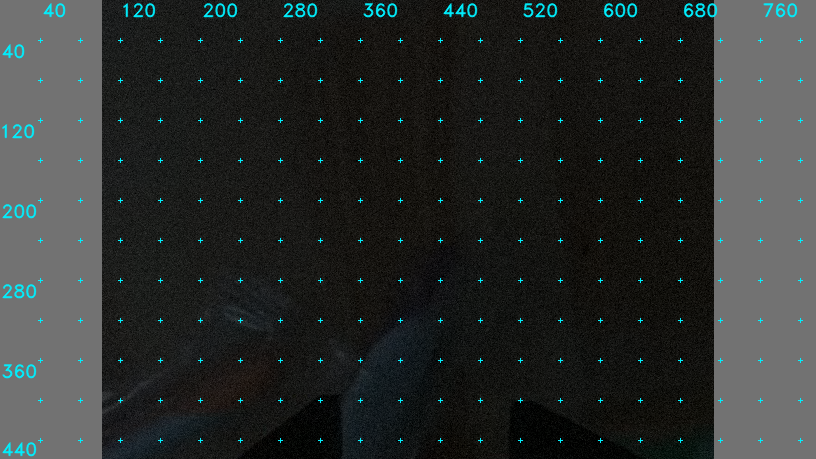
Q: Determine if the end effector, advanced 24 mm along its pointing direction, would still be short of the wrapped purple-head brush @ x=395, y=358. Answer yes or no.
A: No
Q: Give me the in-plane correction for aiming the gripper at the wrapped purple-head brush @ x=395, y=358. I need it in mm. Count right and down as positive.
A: [-6, -8]
